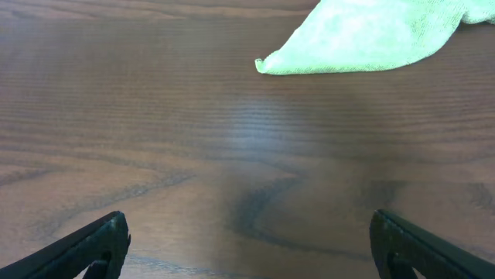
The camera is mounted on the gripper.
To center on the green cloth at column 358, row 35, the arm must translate right.
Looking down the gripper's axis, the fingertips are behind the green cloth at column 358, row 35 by 18.0 centimeters.
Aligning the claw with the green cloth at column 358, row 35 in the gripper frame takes 10.4 centimeters to the right and 6.2 centimeters up.
